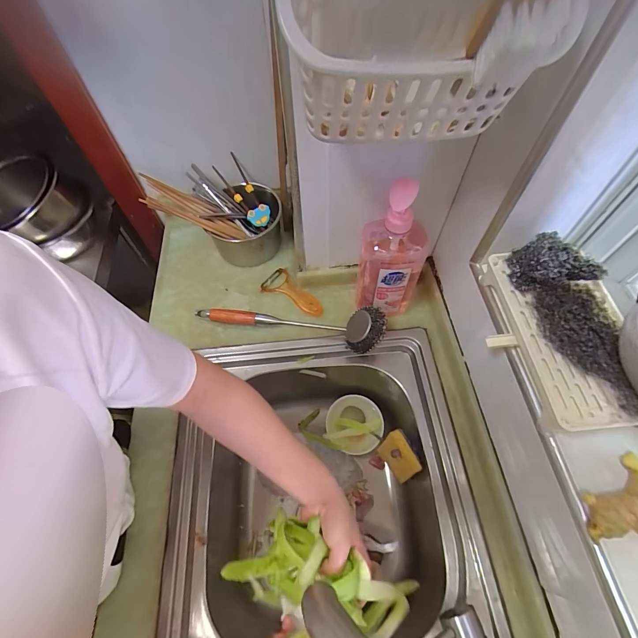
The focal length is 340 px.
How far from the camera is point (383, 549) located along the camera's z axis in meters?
0.42

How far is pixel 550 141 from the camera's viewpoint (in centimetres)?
32.8

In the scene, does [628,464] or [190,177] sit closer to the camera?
[628,464]

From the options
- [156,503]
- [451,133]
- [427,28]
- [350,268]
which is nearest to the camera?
[451,133]

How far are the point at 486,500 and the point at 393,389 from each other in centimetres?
25.4

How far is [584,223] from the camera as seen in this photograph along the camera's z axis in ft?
1.39

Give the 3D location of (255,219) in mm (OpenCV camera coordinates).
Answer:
(-125, -196, 669)

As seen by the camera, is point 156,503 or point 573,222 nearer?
point 573,222

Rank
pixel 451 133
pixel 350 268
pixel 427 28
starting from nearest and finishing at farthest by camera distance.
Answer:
1. pixel 451 133
2. pixel 427 28
3. pixel 350 268

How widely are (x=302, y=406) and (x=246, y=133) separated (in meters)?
0.56

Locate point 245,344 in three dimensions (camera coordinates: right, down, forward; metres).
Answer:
(-0.131, 0.046, 0.608)

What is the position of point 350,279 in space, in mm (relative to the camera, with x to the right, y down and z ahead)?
(61, -75, 655)

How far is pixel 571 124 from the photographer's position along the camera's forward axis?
1.019 feet

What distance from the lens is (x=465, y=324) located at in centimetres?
59.6

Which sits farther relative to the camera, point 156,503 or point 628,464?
point 156,503

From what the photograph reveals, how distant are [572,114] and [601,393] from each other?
0.27m

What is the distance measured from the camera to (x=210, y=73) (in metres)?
0.54

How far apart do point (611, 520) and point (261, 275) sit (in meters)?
0.58

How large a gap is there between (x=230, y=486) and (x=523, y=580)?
0.48 m

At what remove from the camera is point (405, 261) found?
48.5cm

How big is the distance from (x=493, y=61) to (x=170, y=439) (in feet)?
1.91

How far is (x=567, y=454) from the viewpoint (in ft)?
1.17

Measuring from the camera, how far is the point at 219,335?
62.7cm
